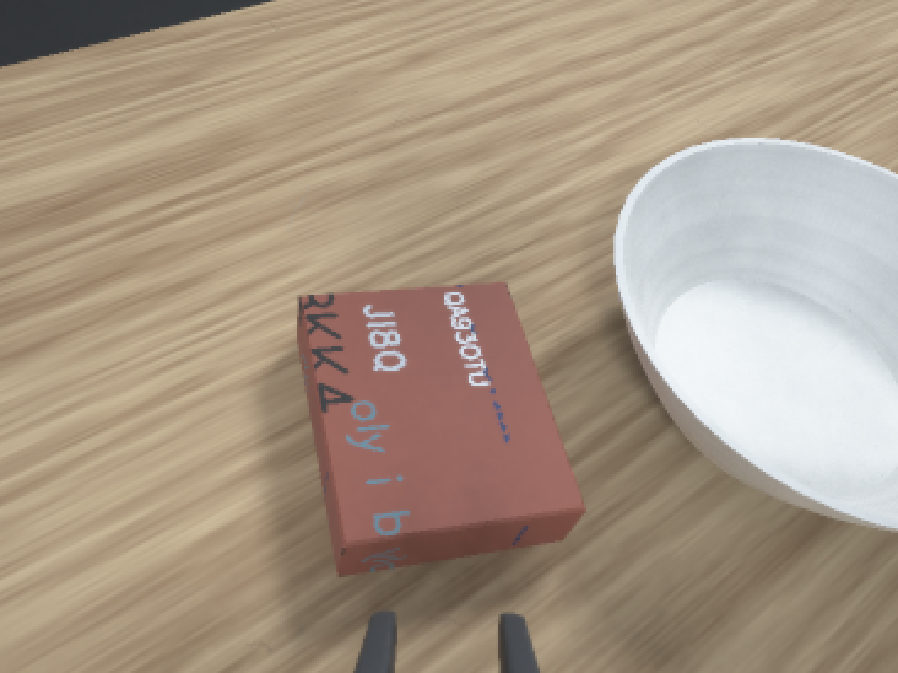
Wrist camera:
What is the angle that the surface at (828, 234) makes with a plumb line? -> 35°
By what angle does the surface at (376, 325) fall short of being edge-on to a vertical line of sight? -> 90°
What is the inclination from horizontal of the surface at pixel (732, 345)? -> 0°
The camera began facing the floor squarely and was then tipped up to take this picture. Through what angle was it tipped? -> 39°
